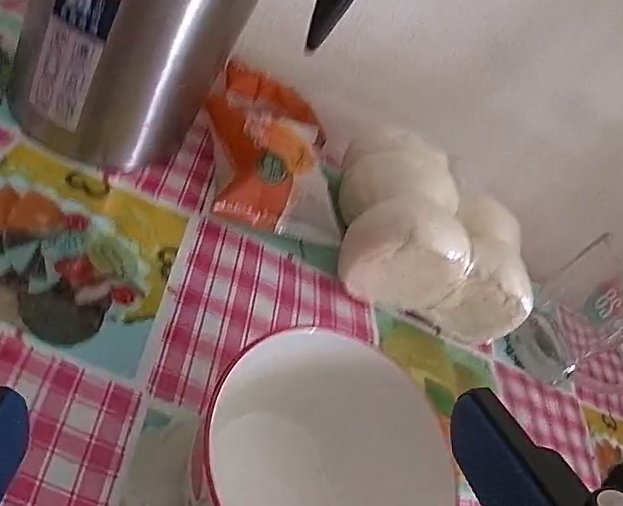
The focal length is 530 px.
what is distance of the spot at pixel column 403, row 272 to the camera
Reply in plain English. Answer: The spot at pixel column 403, row 272 is at a depth of 0.313 m.
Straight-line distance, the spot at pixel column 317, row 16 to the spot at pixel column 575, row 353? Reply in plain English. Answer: A string stretched from the spot at pixel column 317, row 16 to the spot at pixel column 575, row 353 would measure 0.344 m.
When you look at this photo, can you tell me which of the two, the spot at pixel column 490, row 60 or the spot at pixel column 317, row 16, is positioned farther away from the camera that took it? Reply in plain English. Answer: Checking the spot at pixel column 490, row 60 against the spot at pixel column 317, row 16, the farther from the camera turns out to be the spot at pixel column 490, row 60.
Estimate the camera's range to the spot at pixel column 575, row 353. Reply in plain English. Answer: The spot at pixel column 575, row 353 sits 0.406 m from the camera.
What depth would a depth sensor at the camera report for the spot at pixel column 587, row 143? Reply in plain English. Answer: The picture puts the spot at pixel column 587, row 143 at a depth of 0.448 m.
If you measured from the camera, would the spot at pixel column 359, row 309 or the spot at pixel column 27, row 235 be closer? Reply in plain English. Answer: Between the spot at pixel column 359, row 309 and the spot at pixel column 27, row 235, the one more in the foreground is the spot at pixel column 27, row 235.
